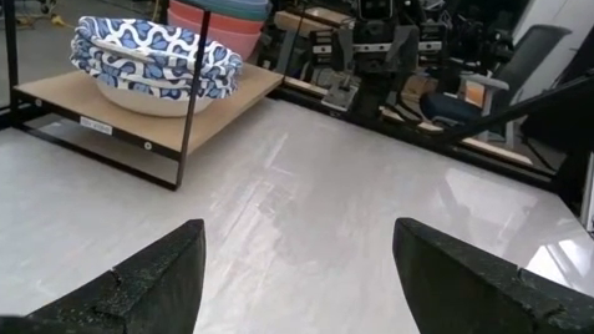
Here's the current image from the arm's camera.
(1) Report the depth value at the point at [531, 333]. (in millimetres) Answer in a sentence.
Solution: The range from the camera to the point at [531, 333] is 62 mm.
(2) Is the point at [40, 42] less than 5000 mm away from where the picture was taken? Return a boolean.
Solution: true
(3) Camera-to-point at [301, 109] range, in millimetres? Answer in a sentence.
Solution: From the look of it, the point at [301, 109] is 742 mm from the camera.
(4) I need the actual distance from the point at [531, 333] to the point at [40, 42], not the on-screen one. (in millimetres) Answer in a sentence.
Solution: The Euclidean distance from the point at [531, 333] to the point at [40, 42] measures 3600 mm.
